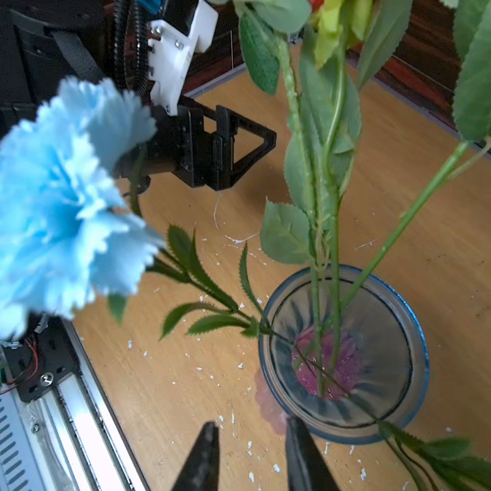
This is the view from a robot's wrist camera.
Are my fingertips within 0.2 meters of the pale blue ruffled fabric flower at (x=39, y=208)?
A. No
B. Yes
B. Yes

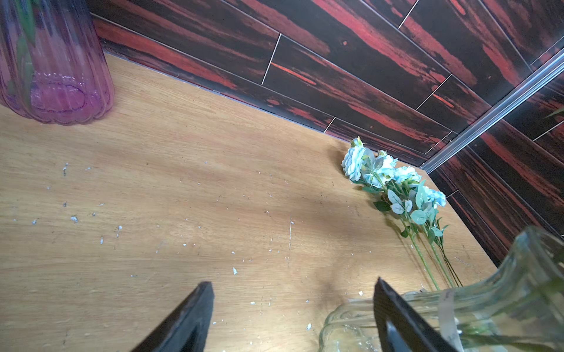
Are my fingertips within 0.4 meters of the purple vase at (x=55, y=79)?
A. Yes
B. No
A. Yes

